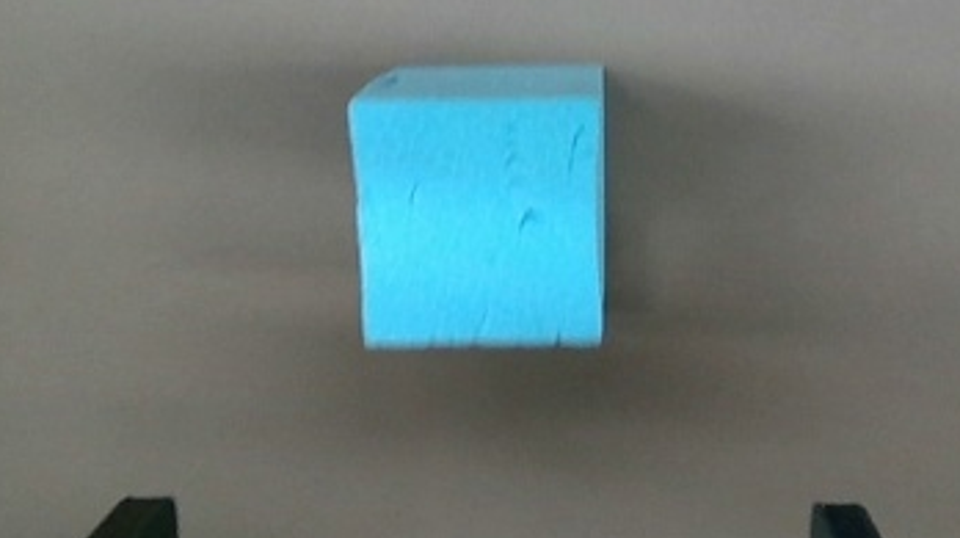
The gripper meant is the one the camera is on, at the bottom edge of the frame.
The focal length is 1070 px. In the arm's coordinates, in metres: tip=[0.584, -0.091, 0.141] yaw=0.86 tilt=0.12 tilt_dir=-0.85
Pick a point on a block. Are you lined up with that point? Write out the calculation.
Block: at (478, 205)
Spot straight below the gripper: (528, 304)
Gap right in the image ≈ -0.010 m
Gap up in the image ≈ 0.024 m
Image right, in the arm's axes = (cos(yaw), sin(yaw)) = (cos(0.86), sin(0.86)) = (0.652, 0.758)
Image up, in the arm's axes = (-sin(yaw), cos(yaw)) = (-0.758, 0.652)
Move = gap right × image right + gap up × image up = -0.010 × (0.652, 0.758) + 0.024 × (-0.758, 0.652) = (-0.025, 0.008) m
Goal = tip + move = (0.584, -0.091) + (-0.025, 0.008) = (0.559, -0.083) m
Distance to move = √((-0.025)² + 0.008²) = 0.026 m
Lined up (within 0.02 m)? 0.026 ≥ 0.02, so no
